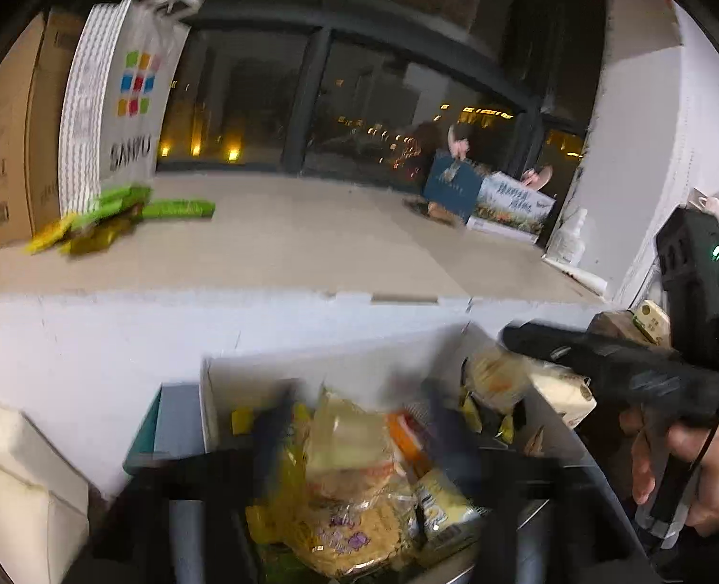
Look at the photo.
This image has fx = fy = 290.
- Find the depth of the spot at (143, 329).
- around 236 mm
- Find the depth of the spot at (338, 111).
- around 665 mm
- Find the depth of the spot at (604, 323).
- around 512 mm
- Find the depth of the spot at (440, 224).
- around 620 mm
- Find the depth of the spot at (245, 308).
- around 263 mm
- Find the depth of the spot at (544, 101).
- around 700 mm
